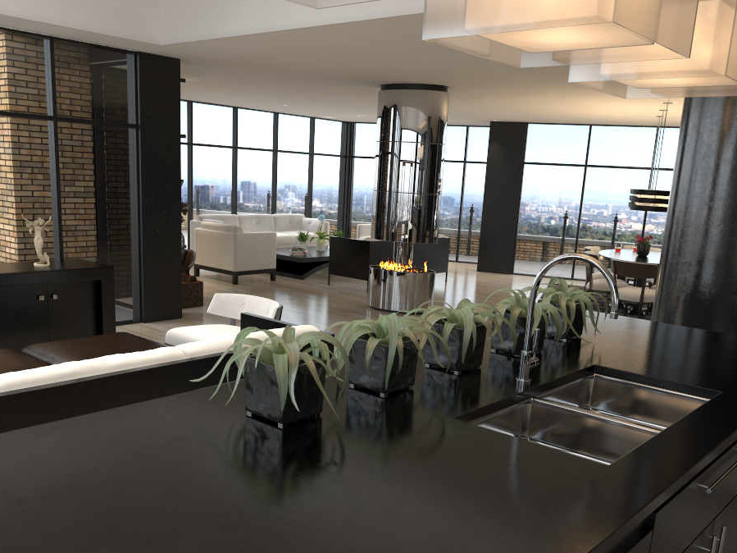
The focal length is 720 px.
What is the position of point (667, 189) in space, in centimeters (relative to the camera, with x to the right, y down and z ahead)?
(516, -149, 1275)

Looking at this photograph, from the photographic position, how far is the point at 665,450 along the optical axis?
5.62 ft

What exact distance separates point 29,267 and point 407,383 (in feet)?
17.2

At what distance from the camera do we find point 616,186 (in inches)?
513

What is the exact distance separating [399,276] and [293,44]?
339 centimetres

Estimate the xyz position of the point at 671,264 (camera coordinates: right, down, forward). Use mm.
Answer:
(1794, -66, 4326)

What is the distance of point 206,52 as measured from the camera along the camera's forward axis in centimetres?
726

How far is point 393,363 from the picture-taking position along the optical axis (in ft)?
6.66

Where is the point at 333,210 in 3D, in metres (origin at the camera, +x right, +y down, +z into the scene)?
(-0.76, -1.39, 15.71)

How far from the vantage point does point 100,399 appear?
3.16 metres

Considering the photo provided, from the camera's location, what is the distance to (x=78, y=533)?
45.9 inches

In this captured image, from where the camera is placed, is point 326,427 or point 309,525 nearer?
point 309,525

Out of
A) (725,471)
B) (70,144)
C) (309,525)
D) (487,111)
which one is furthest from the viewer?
(487,111)

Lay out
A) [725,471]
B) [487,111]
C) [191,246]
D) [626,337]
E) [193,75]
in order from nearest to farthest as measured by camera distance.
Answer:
[725,471]
[626,337]
[193,75]
[487,111]
[191,246]

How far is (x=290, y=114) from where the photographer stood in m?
14.4

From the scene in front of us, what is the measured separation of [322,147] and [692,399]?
13401 mm

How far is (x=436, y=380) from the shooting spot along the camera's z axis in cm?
222

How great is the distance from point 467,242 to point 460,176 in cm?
134

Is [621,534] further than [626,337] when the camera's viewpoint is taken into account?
No

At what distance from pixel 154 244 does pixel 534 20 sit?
648 cm

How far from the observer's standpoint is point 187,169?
42.0 ft

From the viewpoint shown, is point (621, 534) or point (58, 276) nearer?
point (621, 534)

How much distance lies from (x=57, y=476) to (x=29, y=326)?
534cm
